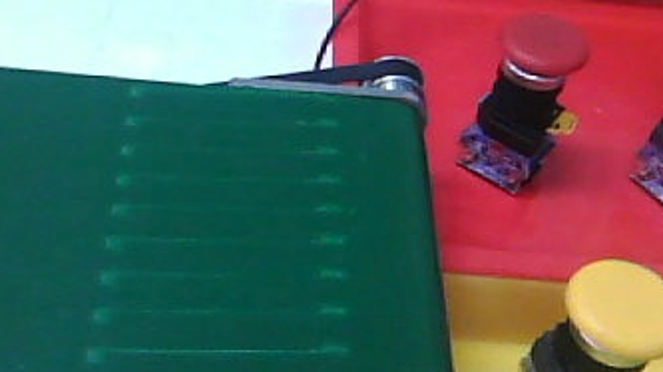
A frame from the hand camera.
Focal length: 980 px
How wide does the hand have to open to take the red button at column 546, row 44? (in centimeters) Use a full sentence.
The estimated width of the red button at column 546, row 44 is 4 centimeters.

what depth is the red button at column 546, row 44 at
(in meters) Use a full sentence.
In this image, the depth of the red button at column 546, row 44 is roughly 0.41 meters.

